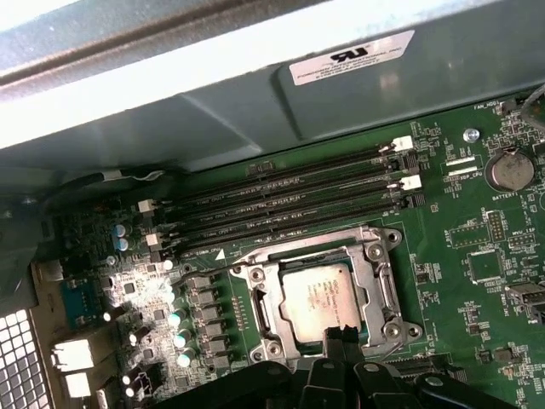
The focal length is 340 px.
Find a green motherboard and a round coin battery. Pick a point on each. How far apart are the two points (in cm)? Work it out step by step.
Green motherboard: at (460, 221), depth ≈ 18.5 cm
Round coin battery: at (509, 169), depth ≈ 17.5 cm
Gap across the image ≈ 3.4 cm
Depth gap = 18.5 − 17.5 = 1.0 cm
Straight-line distance = √(gap across the image² + depth gap²) = √(3.4² + 1.0²) = 3.5 cm
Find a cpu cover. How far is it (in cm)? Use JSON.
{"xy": [380, 282], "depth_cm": 18.8}
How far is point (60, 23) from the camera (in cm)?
5.4
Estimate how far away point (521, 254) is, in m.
0.181
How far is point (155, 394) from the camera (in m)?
0.219
